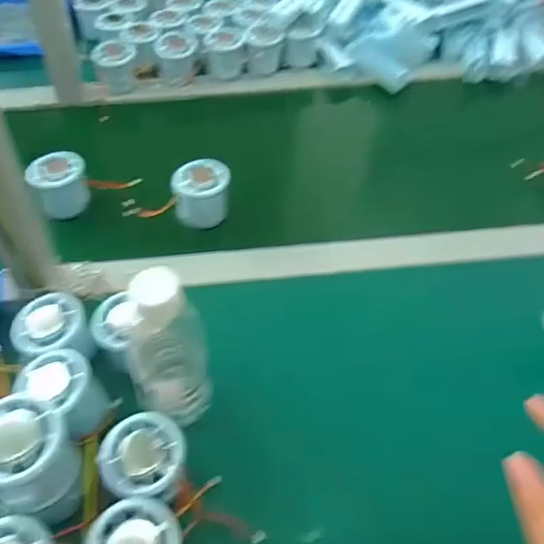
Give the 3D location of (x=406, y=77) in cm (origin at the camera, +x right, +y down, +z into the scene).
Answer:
(20.0, -29.3, 78.6)

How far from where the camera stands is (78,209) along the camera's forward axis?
580 mm

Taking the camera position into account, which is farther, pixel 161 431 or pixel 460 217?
pixel 460 217

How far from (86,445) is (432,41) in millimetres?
772

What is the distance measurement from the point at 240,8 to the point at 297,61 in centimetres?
12.8

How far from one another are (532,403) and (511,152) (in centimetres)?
69.8

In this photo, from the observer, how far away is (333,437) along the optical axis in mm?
598

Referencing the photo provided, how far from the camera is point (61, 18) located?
2.059ft

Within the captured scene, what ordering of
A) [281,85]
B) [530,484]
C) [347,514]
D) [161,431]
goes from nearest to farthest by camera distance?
[530,484]
[161,431]
[347,514]
[281,85]

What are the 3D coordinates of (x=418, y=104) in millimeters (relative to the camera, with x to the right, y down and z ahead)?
(262, -305, 953)

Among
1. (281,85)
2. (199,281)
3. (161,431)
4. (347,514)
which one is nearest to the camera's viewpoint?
(161,431)

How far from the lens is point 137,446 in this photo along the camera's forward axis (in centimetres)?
38.6

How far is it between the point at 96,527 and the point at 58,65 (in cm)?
56.5

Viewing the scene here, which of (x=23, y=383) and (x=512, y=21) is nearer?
(x=23, y=383)

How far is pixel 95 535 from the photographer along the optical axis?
1.135 feet

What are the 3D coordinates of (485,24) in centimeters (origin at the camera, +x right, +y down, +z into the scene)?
(34.2, -40.0, 84.8)

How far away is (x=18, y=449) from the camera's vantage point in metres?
0.318

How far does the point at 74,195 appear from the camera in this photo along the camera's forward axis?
56.6 cm

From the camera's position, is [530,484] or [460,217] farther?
[460,217]

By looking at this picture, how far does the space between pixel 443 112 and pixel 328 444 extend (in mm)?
629

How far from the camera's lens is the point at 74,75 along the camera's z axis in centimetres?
67.9

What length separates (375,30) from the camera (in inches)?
32.17

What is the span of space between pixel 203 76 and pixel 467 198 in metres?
0.535
